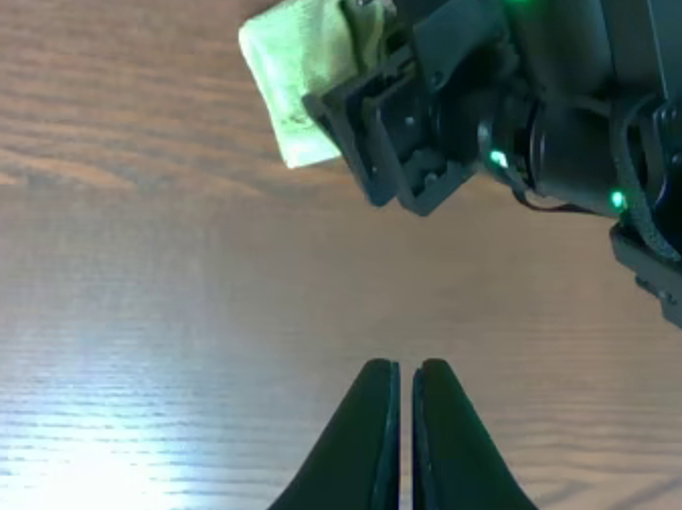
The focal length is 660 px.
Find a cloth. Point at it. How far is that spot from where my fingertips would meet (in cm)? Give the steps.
Where the fingertips would meet: at (394, 394), depth ≈ 9.5 cm
Cloth: at (318, 41), depth ≈ 33.8 cm
Ahead = object depth - fingertip depth = 33.8 - 9.5 = 24.3 cm
Right of the fingertips ≈ -4.1 cm
Down from the fingertips ≈ -9.5 cm
Total distance = sqrt(ahead^2 + right^2 + down^2) = sqrt(24.3^2 + (-4.1)^2 + (-9.5)^2) = 26.4 cm
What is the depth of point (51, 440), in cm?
35.3
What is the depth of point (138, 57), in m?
0.39
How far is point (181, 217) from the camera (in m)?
0.38
